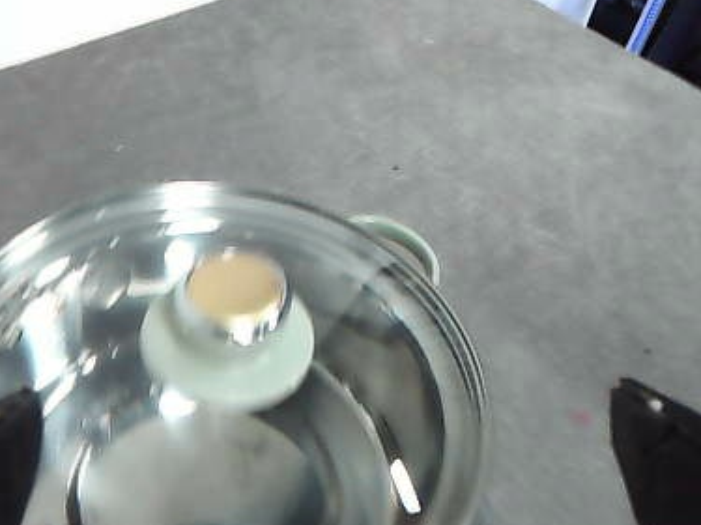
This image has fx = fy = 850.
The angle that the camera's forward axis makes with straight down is 46°.
